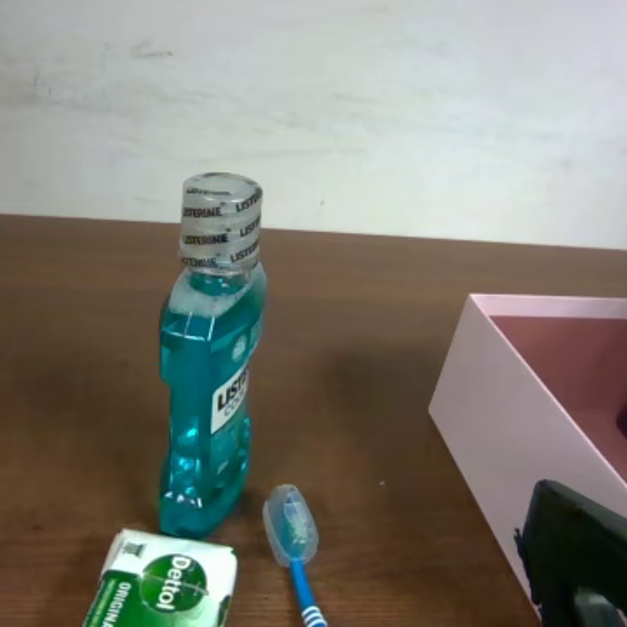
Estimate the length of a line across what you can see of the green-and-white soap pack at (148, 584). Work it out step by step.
True size ≈ 5.4 cm
Opposite edges: (101, 577), (231, 599)
Apparent size = √((231 − 101)² + (599 − 577)²) = 132 px
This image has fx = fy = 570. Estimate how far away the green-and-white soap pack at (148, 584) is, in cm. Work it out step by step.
Distance from the camera = focal length × true size ÷ apparent size = 570 × 5.4 ÷ 132 = 23.3 cm
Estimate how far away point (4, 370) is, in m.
0.382
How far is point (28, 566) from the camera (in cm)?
26.2
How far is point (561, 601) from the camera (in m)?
0.085
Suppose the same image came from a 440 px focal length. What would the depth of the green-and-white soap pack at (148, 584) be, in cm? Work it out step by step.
Distance from the camera = focal length × true size ÷ apparent size = 440 × 5.4 ÷ 132 = 18.0 cm
